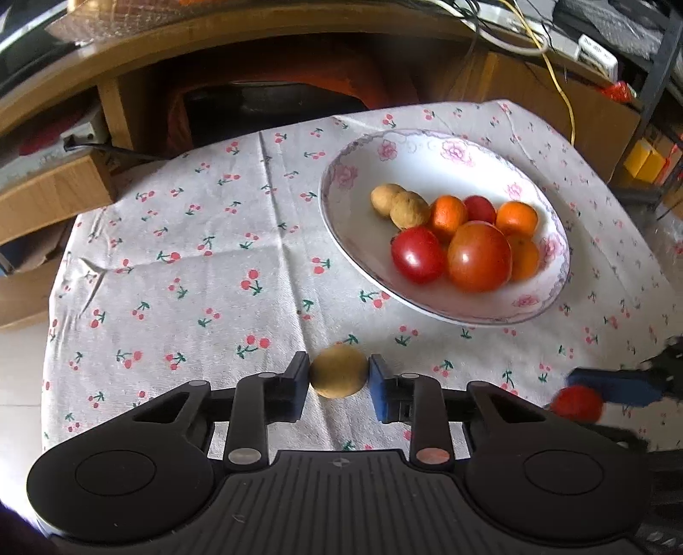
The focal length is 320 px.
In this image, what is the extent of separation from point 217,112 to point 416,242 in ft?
0.90

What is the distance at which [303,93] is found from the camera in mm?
317

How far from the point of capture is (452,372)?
17.3 centimetres

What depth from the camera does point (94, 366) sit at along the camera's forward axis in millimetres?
152

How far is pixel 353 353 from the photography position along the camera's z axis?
14.7cm

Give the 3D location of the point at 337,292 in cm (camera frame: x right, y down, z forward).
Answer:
(-0.3, 0.3, 19.5)

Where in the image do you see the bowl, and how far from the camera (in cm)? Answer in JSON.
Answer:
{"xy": [427, 147], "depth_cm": 24.9}

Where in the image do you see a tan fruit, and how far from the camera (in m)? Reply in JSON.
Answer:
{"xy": [339, 377], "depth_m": 0.141}

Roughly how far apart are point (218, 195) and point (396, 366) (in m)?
0.19

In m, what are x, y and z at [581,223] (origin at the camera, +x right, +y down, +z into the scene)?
(0.243, -0.066, 0.251)

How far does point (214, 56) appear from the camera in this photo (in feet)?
0.93

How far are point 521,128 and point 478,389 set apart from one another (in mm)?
358

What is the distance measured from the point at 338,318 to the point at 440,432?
0.12m

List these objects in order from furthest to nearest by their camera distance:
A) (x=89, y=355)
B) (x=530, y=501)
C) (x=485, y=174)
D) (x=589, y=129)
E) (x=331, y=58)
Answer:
(x=589, y=129)
(x=331, y=58)
(x=485, y=174)
(x=89, y=355)
(x=530, y=501)

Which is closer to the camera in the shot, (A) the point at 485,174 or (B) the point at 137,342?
(B) the point at 137,342

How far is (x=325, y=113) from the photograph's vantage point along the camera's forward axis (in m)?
0.34

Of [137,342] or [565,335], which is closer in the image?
[137,342]

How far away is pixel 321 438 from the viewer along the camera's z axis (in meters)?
0.15

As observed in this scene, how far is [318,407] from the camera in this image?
158mm
